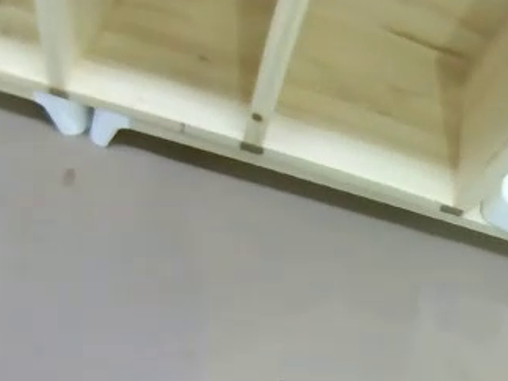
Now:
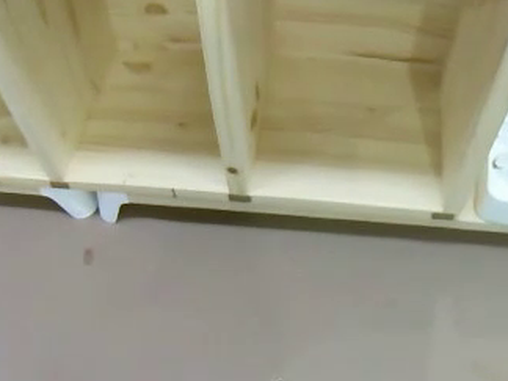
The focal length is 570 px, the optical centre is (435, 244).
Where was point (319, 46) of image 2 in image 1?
[355, 13]
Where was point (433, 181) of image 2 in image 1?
[448, 173]
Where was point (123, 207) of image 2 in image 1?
[119, 132]
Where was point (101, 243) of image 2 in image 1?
[85, 167]
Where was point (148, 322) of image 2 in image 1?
[125, 260]
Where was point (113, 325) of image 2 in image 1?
[86, 256]
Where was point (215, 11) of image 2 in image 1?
out of view
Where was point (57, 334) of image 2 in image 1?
[21, 255]
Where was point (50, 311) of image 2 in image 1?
[18, 228]
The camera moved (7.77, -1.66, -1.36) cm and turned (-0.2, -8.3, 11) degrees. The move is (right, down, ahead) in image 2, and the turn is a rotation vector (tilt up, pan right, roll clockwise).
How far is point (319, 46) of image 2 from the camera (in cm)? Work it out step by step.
Same point in image 1: (355, 13)
Lens distortion: too large to triangulate
Estimated depth ≈ 57.0 cm
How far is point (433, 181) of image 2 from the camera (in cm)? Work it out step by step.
Same point in image 1: (448, 173)
Lens distortion: small
With the camera's turn undone = (448, 173) rotated by (0.2, 8.3, -11) degrees = (517, 161)
Shift in x = 517 - 433 = 84 px
Pixels from centre = 517 - 435 = 82 px
Depth = (focal length * move right - pixels from centre * move ahead) / shift = (570 * 7.77 - 82 * (-1.36)) / 84 = (4428.9 - (-111.52)) / 84 = 4540.42 / 84 = 54.1 cm
